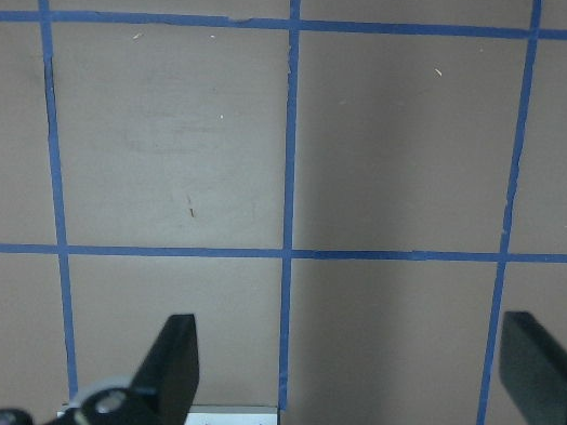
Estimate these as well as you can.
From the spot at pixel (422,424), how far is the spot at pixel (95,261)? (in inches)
Around 16.3 inches.
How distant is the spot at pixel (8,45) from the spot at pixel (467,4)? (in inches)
Straight line: 18.0 inches.
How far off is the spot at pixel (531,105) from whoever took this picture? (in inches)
20.1 inches or so.
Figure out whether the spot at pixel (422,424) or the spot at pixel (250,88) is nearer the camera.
Closer: the spot at pixel (250,88)
